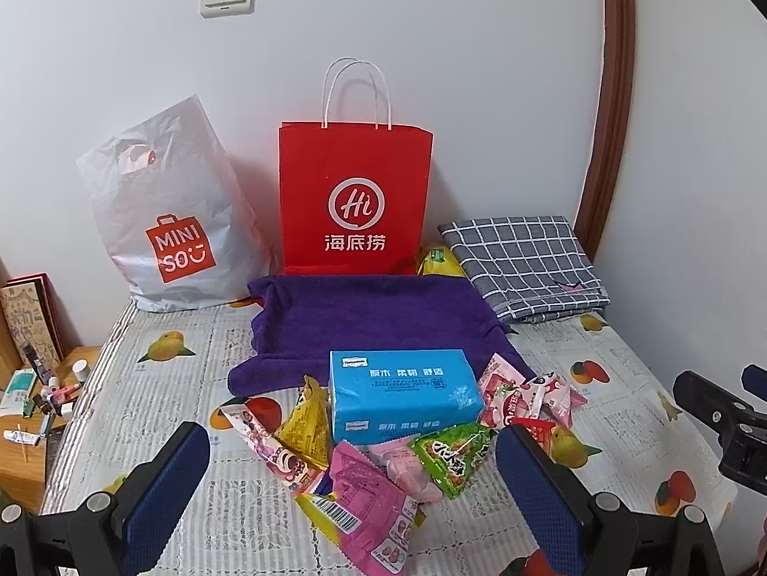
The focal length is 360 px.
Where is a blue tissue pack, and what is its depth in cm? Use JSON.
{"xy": [386, 394], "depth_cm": 34.4}
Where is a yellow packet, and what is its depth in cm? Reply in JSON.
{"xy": [305, 434], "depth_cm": 33.3}
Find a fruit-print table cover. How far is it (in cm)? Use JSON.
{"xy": [243, 558], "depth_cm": 25.0}
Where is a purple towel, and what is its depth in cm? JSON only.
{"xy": [311, 316], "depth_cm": 53.5}
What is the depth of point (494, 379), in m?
0.40
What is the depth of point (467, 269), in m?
0.59
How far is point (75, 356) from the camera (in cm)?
66.8
